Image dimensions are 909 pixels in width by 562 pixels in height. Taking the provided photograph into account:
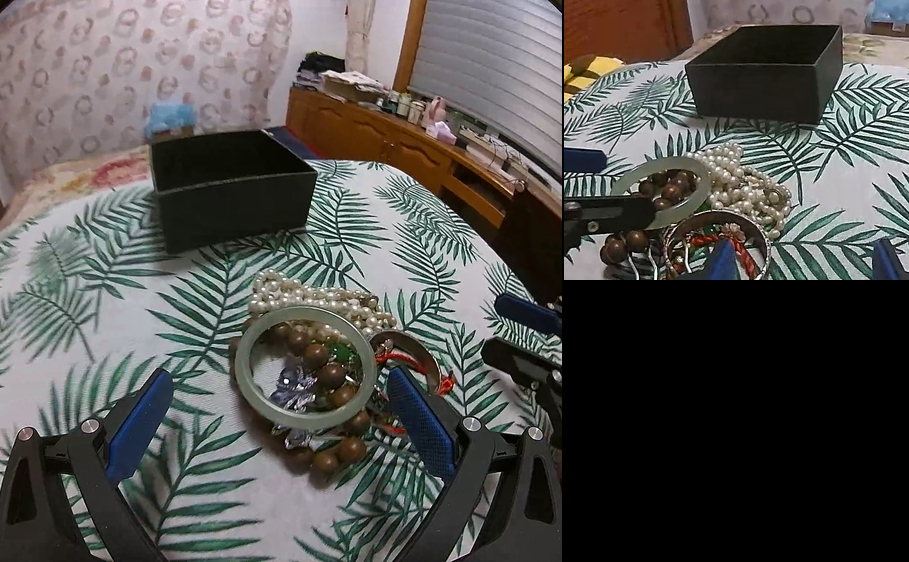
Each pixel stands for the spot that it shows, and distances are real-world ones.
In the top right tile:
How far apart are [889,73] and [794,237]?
248mm

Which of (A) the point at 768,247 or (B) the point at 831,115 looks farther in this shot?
(B) the point at 831,115

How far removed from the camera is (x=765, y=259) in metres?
0.164

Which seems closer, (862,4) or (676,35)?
(676,35)

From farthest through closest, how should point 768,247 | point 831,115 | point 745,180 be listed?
1. point 831,115
2. point 745,180
3. point 768,247

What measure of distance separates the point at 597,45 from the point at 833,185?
113.9cm

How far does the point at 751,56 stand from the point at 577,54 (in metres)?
0.878

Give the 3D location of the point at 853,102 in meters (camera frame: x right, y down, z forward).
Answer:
(0.113, -0.039, 0.303)

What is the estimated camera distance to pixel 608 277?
0.188m

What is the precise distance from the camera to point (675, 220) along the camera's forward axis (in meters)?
0.185

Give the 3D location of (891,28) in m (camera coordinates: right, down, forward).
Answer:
(0.890, -0.690, 1.708)

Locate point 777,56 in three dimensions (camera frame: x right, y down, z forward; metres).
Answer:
(0.048, -0.103, 0.387)

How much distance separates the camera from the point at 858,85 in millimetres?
330

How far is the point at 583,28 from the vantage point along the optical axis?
1.029 metres

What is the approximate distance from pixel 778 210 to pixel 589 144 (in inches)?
9.60

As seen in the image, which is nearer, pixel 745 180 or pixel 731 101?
pixel 745 180

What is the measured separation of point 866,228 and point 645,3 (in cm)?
138.1

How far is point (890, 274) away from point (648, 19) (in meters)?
1.443

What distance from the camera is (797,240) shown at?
0.184 m

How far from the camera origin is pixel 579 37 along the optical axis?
40.18 inches

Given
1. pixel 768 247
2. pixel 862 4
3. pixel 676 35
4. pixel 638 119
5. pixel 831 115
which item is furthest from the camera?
pixel 862 4

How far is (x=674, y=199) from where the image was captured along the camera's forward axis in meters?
0.207

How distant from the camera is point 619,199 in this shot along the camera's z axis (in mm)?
153
